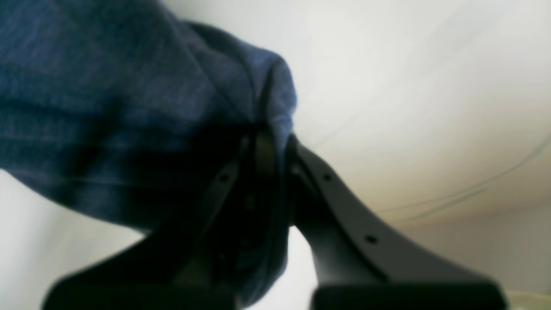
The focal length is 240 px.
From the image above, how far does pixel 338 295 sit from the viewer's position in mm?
39
